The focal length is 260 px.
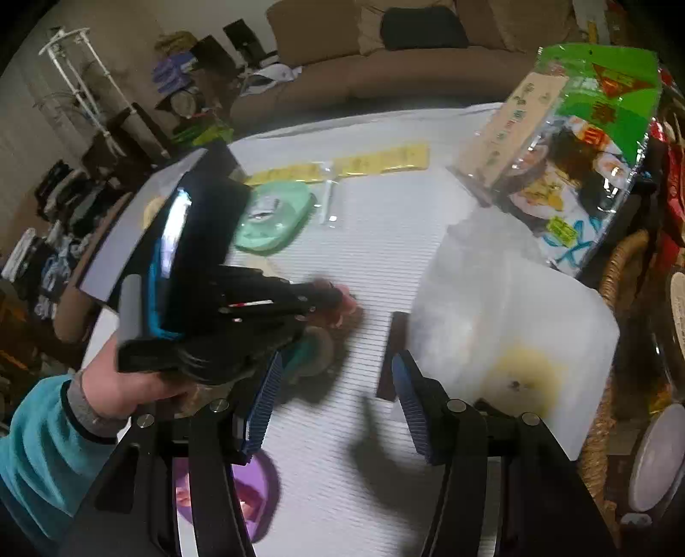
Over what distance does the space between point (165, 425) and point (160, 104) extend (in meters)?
2.111

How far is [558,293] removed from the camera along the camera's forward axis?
0.100 metres

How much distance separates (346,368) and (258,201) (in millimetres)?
251

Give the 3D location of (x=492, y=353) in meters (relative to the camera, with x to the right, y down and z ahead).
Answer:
(0.083, 0.036, 0.118)

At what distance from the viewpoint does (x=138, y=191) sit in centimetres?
44.3

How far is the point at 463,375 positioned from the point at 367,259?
0.170m

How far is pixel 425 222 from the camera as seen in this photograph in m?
0.273

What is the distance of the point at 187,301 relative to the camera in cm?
8.7

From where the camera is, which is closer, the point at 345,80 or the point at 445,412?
the point at 445,412

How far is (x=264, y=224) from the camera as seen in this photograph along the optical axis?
0.323m

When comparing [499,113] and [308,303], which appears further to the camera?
[499,113]

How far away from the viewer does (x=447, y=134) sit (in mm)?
339

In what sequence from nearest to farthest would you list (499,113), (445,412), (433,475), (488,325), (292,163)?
1. (445,412)
2. (488,325)
3. (433,475)
4. (499,113)
5. (292,163)

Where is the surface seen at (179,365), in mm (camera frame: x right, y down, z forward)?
(-67, 34, 94)

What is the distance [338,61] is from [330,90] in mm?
358

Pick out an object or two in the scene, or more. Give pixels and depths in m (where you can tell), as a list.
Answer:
- dark brown block (391, 355)
- purple container (253, 497): 0.172 m
- white cloth bag (509, 342): 0.113 m

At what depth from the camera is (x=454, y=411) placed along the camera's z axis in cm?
6.9

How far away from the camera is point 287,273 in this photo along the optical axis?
298 mm
